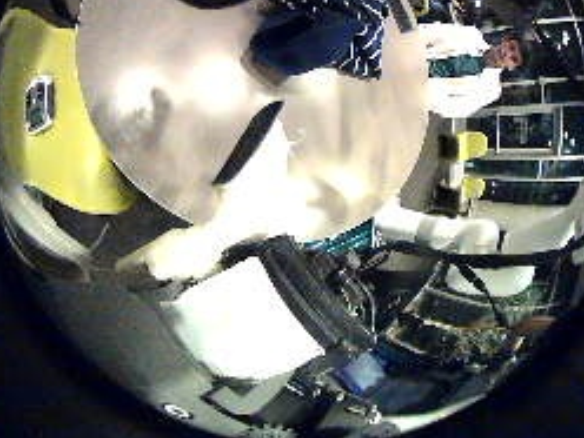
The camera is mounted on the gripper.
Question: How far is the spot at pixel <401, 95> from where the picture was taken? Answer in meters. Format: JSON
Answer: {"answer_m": 0.318}

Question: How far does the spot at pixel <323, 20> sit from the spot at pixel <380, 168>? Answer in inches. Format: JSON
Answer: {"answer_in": 12.2}

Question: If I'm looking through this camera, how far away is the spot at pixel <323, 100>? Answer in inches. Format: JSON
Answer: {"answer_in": 8.7}

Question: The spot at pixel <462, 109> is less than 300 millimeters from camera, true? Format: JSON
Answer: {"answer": false}

